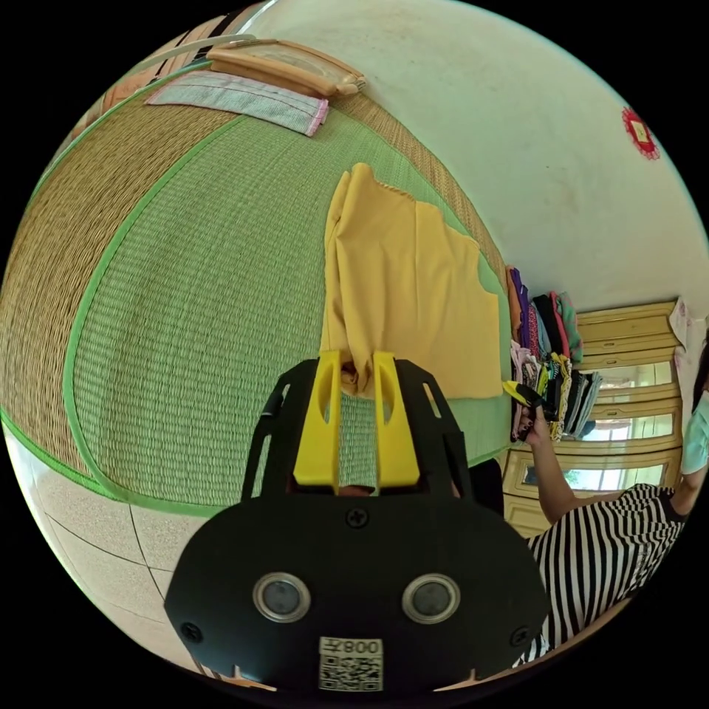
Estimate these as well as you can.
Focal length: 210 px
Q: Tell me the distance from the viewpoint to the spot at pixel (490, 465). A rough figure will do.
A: 68 cm
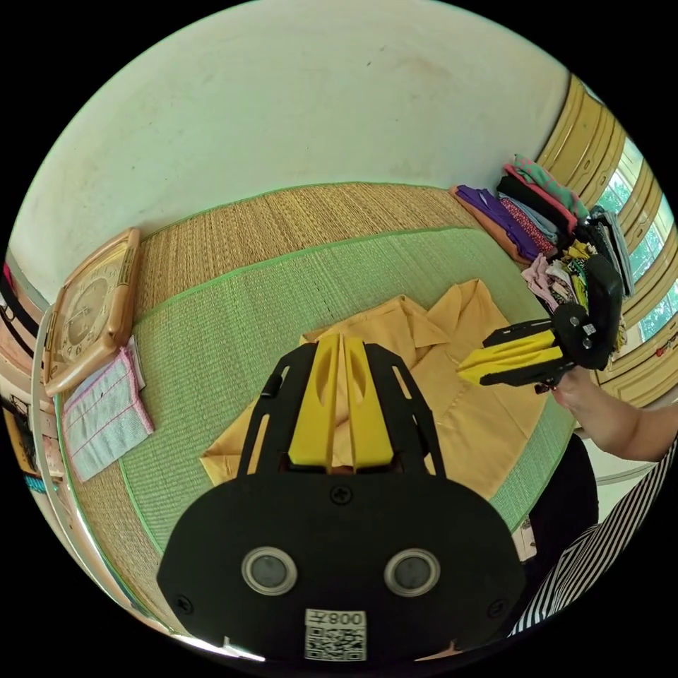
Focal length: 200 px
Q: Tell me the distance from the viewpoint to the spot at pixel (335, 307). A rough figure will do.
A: 41 cm
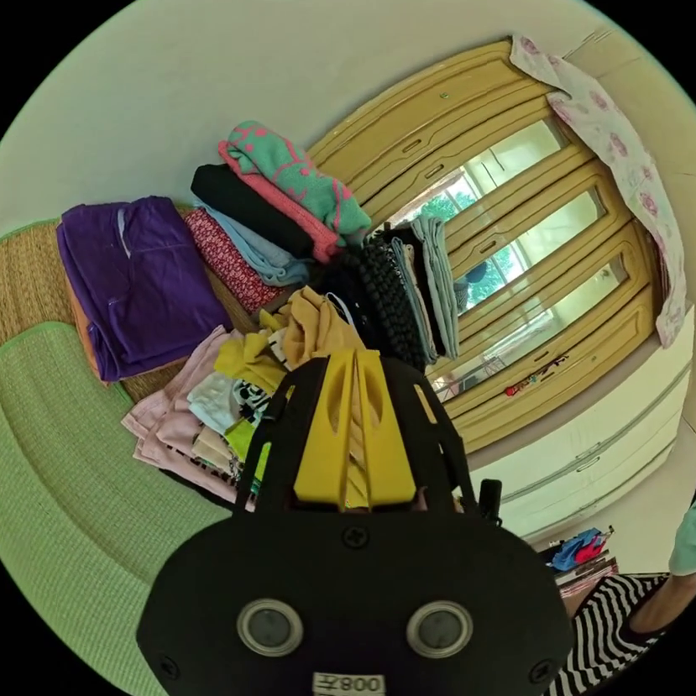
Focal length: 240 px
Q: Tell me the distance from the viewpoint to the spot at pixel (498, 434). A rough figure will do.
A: 128 cm
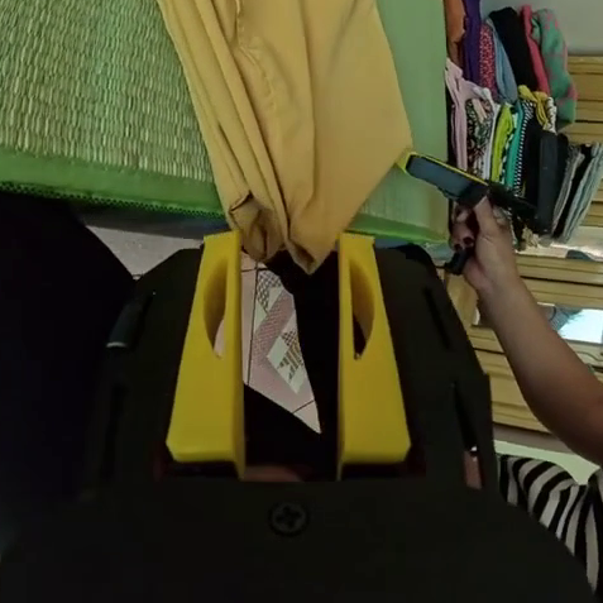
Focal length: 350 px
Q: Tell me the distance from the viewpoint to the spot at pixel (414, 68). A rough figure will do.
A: 68 cm
